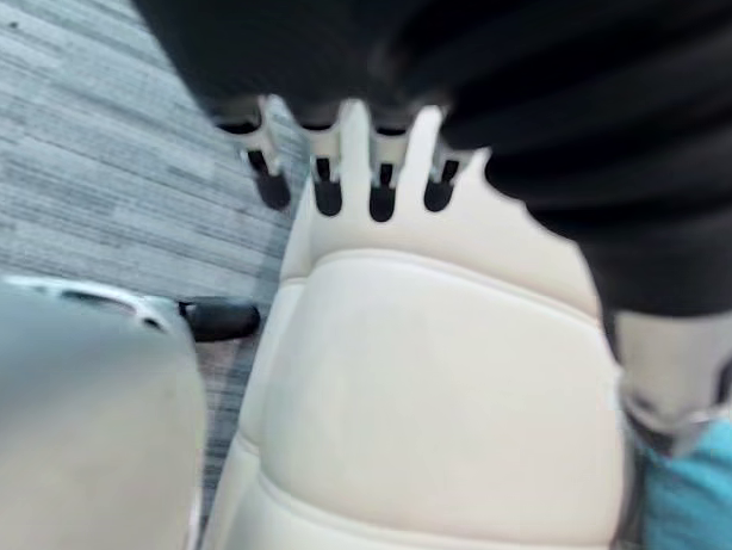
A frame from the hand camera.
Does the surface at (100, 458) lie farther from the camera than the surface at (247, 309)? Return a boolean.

false

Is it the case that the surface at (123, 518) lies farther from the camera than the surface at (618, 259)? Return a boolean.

true

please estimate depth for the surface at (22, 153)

486mm

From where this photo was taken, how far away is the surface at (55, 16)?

533mm

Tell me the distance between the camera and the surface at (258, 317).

556mm

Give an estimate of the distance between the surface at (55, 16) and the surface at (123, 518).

709mm

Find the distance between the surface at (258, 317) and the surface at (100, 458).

424mm

